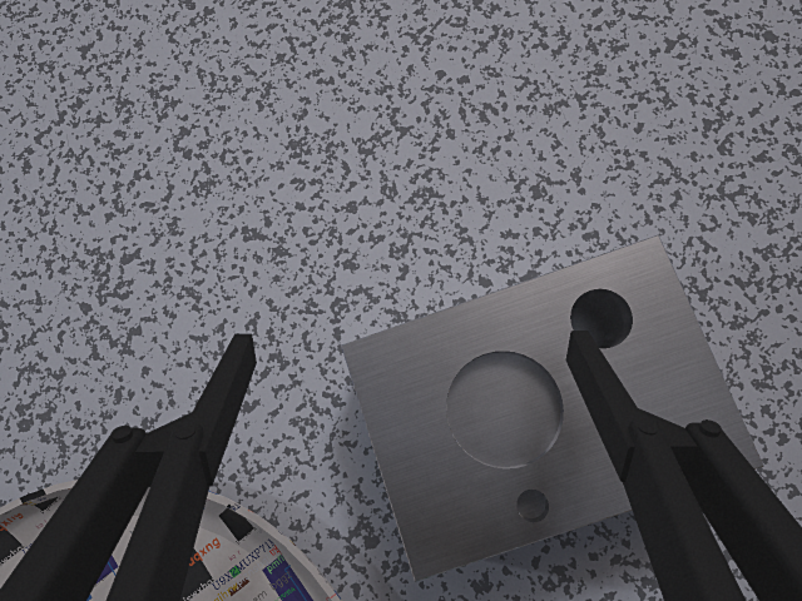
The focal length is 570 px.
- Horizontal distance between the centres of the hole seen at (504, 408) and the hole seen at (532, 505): 1.4 inches
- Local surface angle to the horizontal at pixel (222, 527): 21 degrees
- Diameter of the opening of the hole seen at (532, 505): 0.4 inches
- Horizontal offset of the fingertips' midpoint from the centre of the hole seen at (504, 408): 1.4 inches
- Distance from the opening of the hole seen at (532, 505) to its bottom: 0.3 inches
